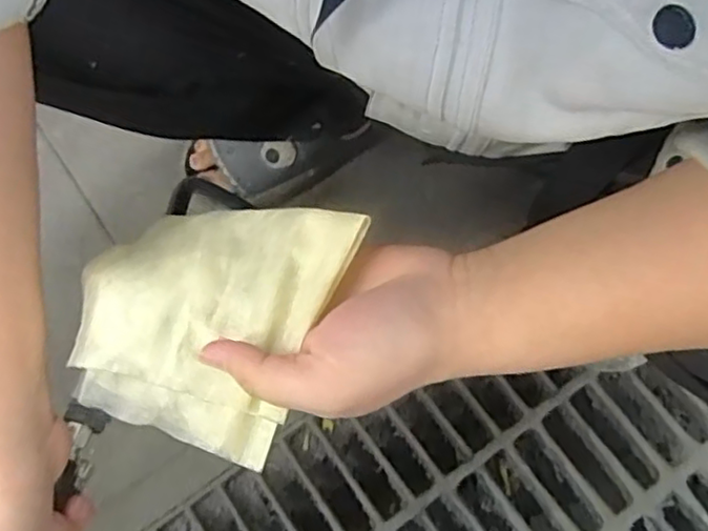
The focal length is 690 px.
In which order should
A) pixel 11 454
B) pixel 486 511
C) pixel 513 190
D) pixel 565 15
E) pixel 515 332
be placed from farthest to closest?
1. pixel 513 190
2. pixel 486 511
3. pixel 11 454
4. pixel 515 332
5. pixel 565 15

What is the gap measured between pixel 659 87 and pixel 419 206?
52.1 centimetres

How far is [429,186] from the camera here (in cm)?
76.9

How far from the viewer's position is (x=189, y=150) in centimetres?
77.5

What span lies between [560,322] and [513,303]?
2.1 centimetres

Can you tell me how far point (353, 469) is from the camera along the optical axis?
2.309 ft

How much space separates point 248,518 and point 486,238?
385 millimetres

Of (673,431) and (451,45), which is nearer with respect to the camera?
(451,45)

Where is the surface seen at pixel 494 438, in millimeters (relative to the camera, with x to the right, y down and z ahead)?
(142, 176, 704)

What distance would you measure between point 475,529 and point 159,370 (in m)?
0.446

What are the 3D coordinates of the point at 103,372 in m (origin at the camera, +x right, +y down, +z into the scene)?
(-0.125, 0.053, 0.343)

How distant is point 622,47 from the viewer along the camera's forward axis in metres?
0.240

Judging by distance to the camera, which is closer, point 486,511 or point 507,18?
point 507,18

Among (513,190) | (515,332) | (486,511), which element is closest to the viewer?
(515,332)

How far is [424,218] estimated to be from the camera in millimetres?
766

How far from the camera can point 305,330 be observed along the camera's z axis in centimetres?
31.9

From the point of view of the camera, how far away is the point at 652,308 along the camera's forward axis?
0.289 meters

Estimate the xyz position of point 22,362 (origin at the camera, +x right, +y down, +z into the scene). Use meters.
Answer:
(-0.167, 0.049, 0.346)

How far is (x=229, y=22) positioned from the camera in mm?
437

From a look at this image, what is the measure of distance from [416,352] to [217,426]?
0.323ft

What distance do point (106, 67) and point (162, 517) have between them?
1.492 feet

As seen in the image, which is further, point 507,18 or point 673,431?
point 673,431

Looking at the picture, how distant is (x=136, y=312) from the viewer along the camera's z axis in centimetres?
34.9
